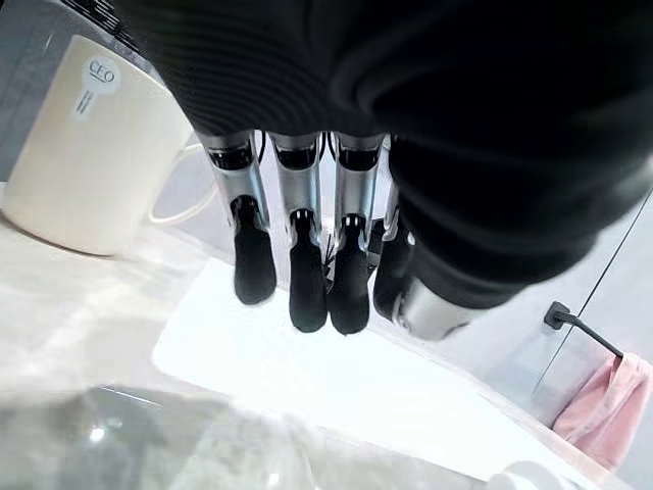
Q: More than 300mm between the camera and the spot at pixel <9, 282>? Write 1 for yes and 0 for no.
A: 0
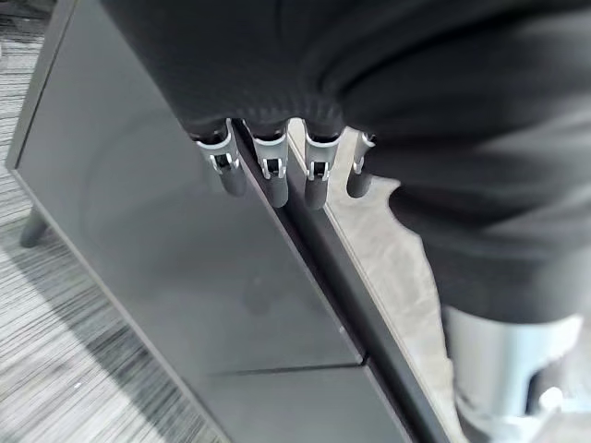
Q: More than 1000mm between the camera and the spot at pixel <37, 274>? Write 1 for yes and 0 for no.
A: 0
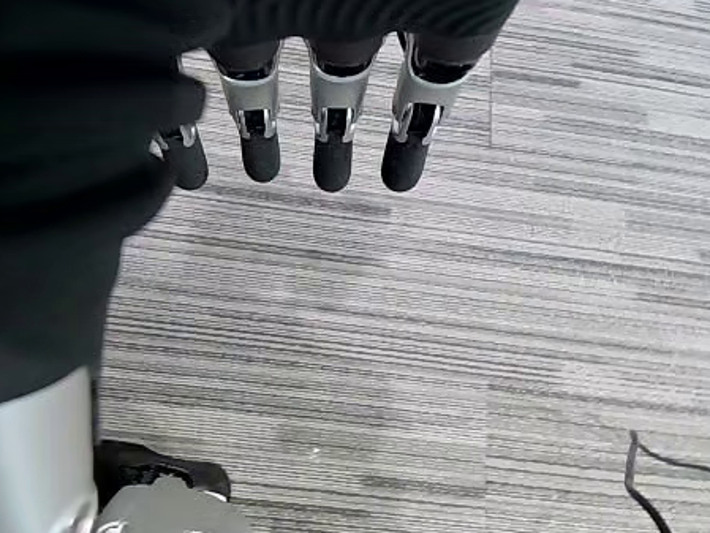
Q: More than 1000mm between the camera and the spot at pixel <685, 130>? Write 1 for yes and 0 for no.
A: 0
